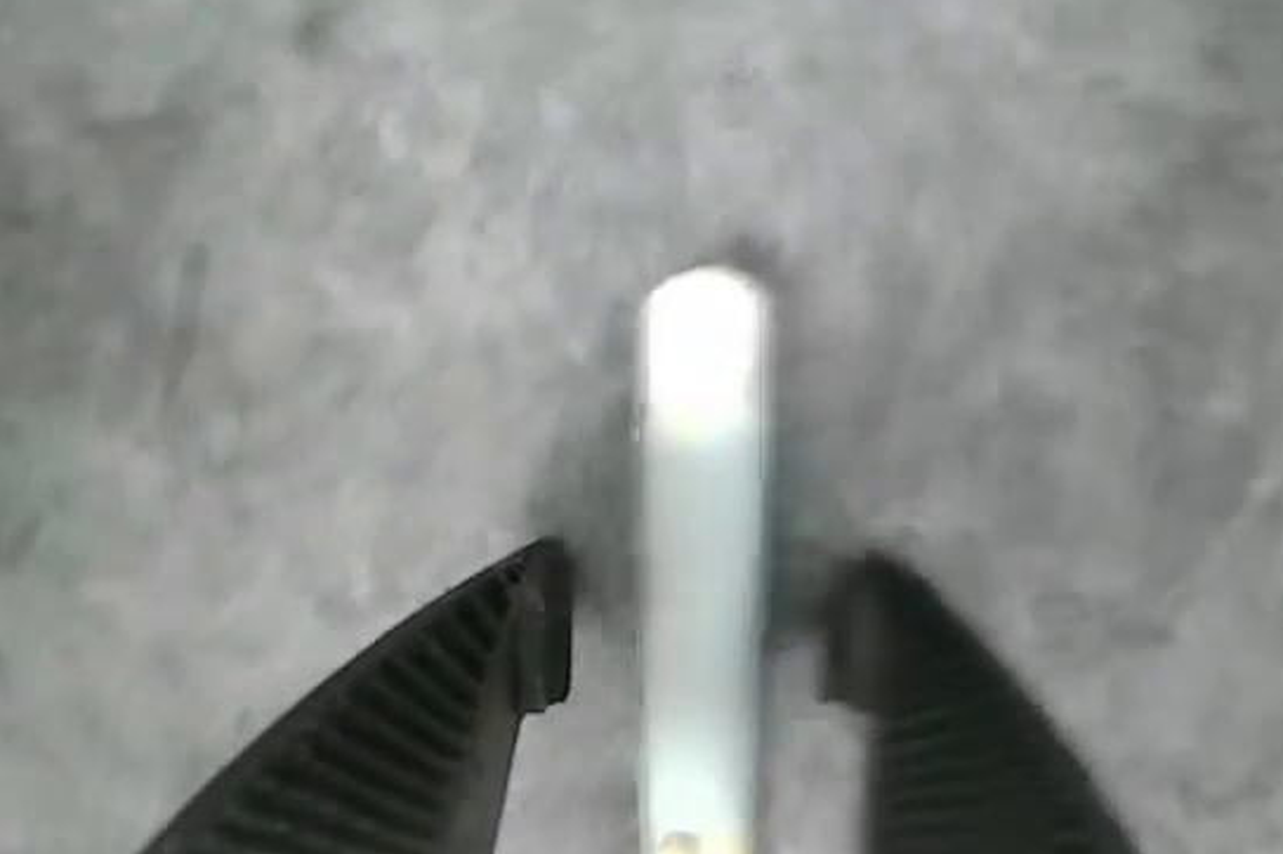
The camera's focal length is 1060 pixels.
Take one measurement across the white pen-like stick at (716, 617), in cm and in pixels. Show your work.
True size ≈ 1.4 cm
Opposite edges: (643, 616), (766, 618)
Size in the image = √((766 - 643)² + (618 - 616)²) = 123 px
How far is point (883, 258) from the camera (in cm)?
11.0
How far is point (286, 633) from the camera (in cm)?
12.2
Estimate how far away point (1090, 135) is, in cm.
10.6
